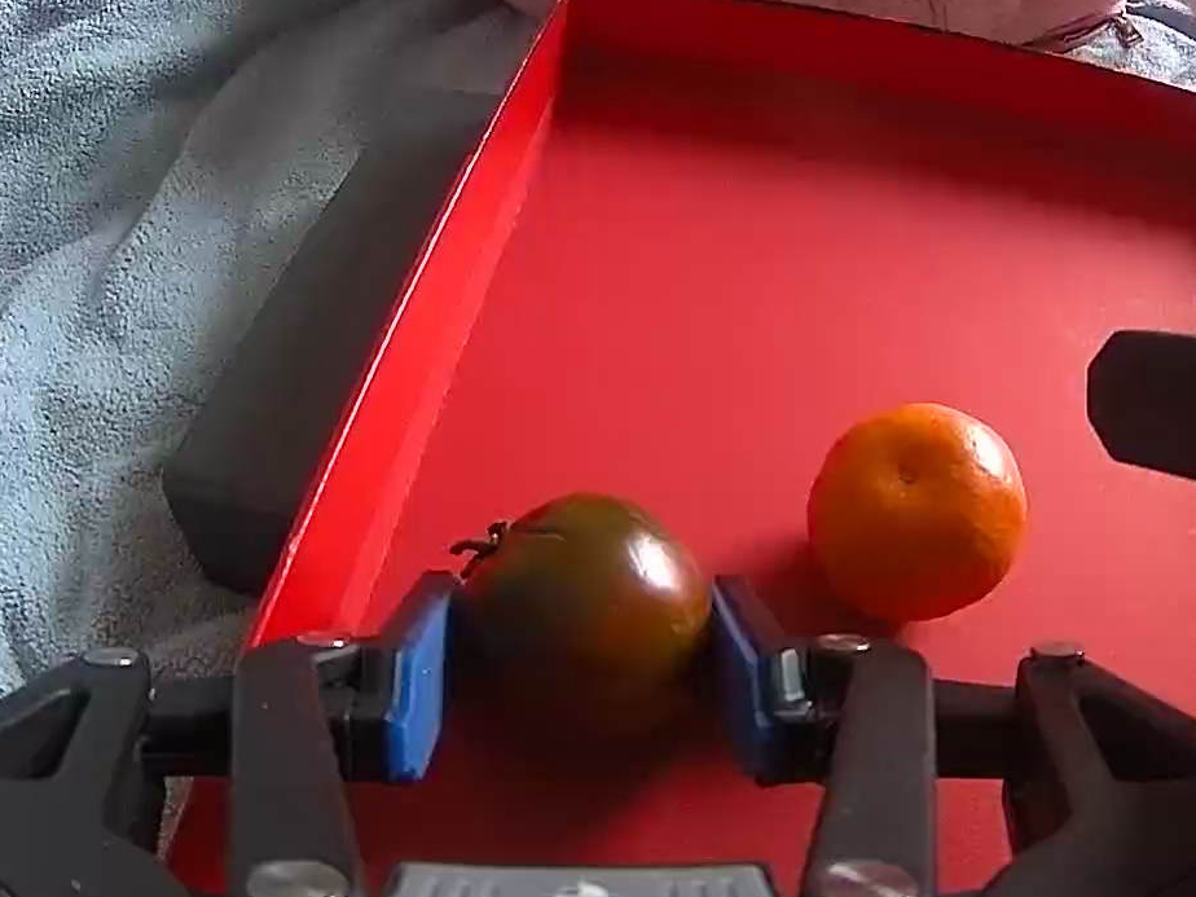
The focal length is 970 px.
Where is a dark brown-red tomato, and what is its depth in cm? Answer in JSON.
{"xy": [589, 603], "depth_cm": 13.1}
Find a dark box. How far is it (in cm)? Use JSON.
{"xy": [317, 364], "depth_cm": 21.6}
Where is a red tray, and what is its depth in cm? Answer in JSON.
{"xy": [848, 234], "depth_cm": 23.7}
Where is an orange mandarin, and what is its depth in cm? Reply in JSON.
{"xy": [919, 509], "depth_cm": 15.5}
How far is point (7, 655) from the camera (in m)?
0.19
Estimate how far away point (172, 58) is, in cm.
35.9
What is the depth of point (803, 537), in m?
0.18
